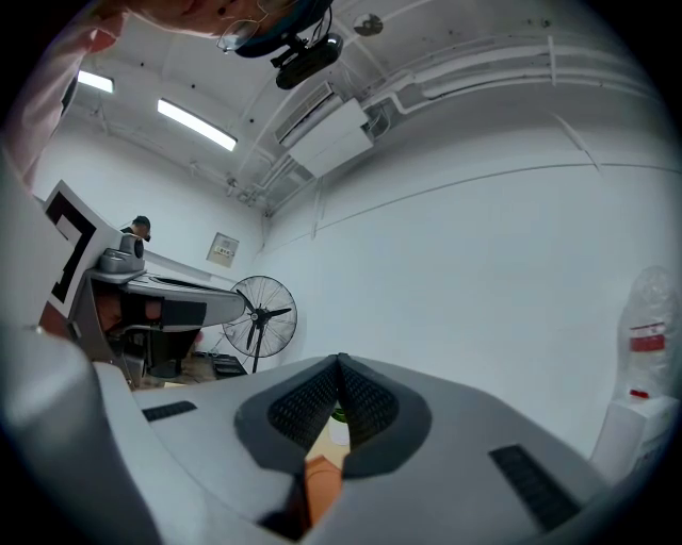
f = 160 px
Q: Camera distance of point (216, 205), in m? Leave out the unit.
A: 2.32
Q: At what distance from the camera does point (404, 170) appear, in m? Leave out the unit.
A: 1.20
Q: Tell me the depth offset from point (260, 284) to point (273, 234). Measure in m. Leave out the unit.
A: 1.29
Q: In the actual world, point (281, 331) is how far from point (273, 234), in m? Leave out the unit.
A: 1.95
Q: How far away does point (435, 354) sit from the point where this was shot, in m? Leave out the unit.
A: 0.69
Q: How much further from the camera does point (281, 331) appear to be than point (403, 187), in m? Leave out the unit.
A: 0.20
Q: If you measured straight from point (216, 205) to point (404, 170) with a ruler, what would you get, in m? Leave out the unit.
A: 2.99
